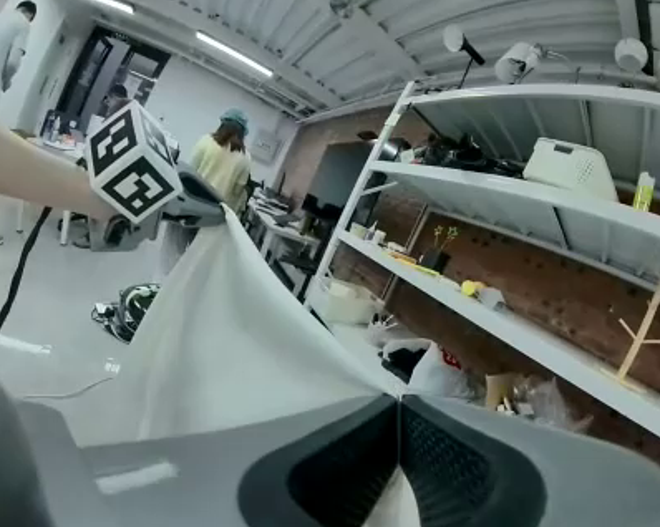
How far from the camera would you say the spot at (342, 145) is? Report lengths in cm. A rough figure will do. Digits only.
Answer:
217
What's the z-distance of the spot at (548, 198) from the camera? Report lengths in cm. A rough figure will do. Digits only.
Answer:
51
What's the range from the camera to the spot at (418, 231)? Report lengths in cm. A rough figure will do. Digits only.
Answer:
167
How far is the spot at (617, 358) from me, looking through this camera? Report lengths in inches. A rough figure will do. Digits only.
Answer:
22
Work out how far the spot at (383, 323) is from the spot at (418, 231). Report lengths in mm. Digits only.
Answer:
856
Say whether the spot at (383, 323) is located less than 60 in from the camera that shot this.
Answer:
yes
